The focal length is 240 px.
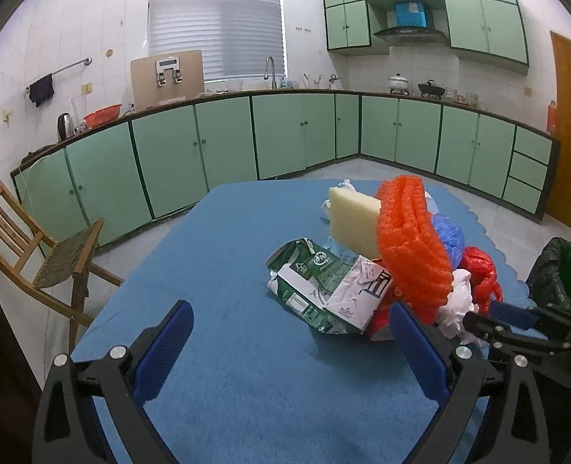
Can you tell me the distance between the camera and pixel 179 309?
96 millimetres

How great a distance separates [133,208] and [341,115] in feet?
6.782

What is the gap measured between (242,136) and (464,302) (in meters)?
1.754

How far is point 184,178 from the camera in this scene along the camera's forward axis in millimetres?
1513

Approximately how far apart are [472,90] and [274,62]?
215.3 cm

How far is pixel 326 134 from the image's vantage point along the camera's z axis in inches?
85.77

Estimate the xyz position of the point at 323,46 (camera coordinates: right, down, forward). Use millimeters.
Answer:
(453, -2325, 2321)

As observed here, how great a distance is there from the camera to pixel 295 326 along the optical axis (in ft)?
0.705

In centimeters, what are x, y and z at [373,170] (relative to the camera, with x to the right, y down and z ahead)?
(86.3, -60.8, 220.6)

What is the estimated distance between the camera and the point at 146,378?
0.061 meters

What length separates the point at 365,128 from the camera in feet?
7.897

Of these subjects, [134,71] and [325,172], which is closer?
[134,71]

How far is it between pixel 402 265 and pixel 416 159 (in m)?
2.431

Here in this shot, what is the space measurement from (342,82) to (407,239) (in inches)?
131.34

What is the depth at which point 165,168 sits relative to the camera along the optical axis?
1.400 m

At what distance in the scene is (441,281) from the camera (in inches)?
5.16

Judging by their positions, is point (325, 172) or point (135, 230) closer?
point (135, 230)

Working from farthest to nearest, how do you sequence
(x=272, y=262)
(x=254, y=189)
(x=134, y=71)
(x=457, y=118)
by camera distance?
1. (x=457, y=118)
2. (x=134, y=71)
3. (x=254, y=189)
4. (x=272, y=262)

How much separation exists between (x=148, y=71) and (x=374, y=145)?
2307mm

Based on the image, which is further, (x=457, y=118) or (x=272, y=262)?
(x=457, y=118)

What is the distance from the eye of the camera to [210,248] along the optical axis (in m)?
0.337

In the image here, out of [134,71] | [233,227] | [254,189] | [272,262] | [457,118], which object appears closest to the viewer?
[272,262]

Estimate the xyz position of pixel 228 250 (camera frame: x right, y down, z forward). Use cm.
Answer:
(-8.0, 2.5, 33.1)
